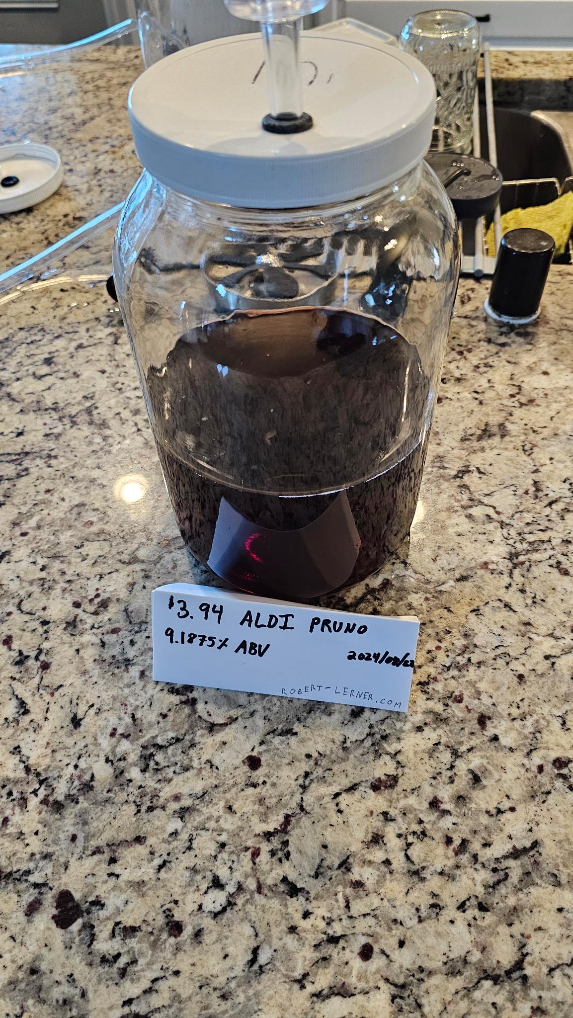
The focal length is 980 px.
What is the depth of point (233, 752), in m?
0.448
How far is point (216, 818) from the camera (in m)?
0.428
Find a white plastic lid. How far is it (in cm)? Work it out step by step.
Pixel: (261, 163)
Endpoints: (132, 129), (432, 117)
Span in the image = sqrt((432 - 132)**2 + (129 - 117)**2) = 300 px
Real span ~ 10.9 cm
Depth = focal length * real span / span in the image = 980 * 10.9 / 300 = 35.6 cm
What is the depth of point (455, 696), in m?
0.464
